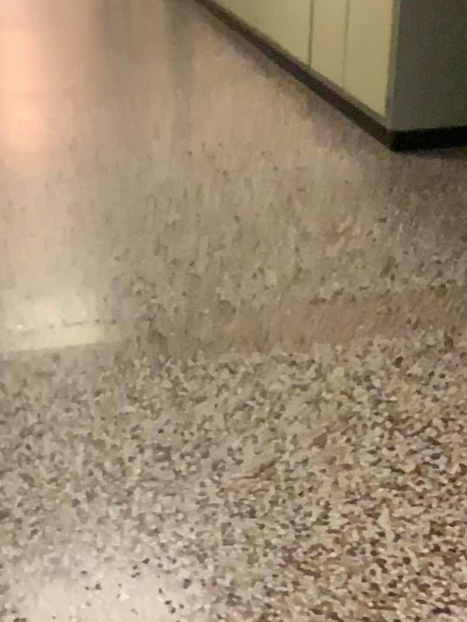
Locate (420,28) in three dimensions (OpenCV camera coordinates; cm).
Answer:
(80, -122, 448)

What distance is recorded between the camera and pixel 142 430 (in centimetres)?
257

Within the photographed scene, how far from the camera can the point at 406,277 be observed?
3.43m

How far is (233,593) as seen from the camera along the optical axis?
2.02 metres

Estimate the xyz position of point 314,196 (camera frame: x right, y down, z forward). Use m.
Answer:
(0.33, -0.46, 4.18)

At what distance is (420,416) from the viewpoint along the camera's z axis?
2.63 metres

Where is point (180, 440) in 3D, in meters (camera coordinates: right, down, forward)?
(-0.13, 0.32, 2.53)

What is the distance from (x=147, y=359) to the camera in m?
2.91

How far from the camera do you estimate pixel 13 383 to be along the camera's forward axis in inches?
109

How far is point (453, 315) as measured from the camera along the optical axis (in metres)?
3.16

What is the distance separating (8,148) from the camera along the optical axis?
4.73 m

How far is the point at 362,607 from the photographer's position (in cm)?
199

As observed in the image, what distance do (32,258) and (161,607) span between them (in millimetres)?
1864

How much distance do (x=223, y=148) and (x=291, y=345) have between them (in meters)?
1.92
